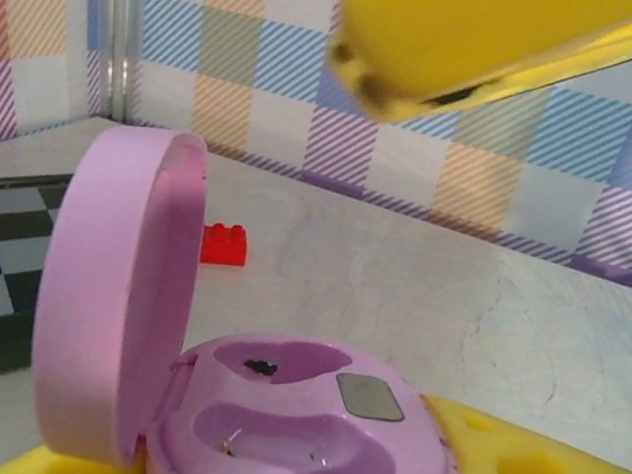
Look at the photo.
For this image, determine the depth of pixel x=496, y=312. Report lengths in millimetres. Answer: ~461 millimetres
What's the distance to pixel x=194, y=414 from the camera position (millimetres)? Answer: ~65 millimetres
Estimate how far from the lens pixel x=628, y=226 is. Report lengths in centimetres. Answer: ~61.1 centimetres
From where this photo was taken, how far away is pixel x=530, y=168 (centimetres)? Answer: ~62.5 centimetres
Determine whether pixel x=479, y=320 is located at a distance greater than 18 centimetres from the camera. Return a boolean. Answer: true
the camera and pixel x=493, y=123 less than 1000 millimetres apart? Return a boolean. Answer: true
